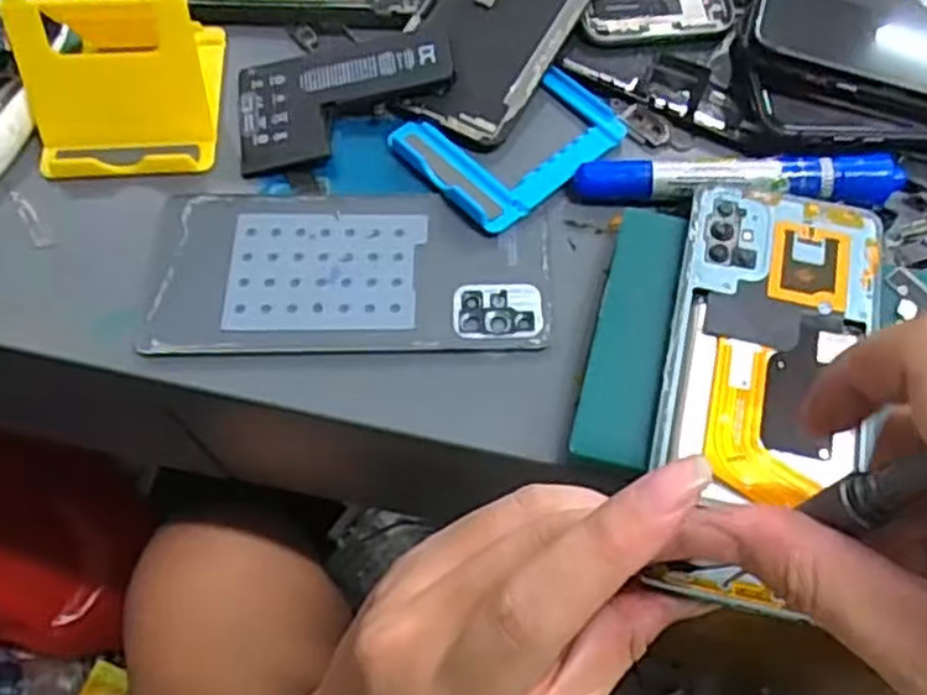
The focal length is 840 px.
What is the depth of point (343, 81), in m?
0.362
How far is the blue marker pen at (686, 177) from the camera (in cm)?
35.0
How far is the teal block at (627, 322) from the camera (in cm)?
31.8
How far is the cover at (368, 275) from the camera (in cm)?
33.7
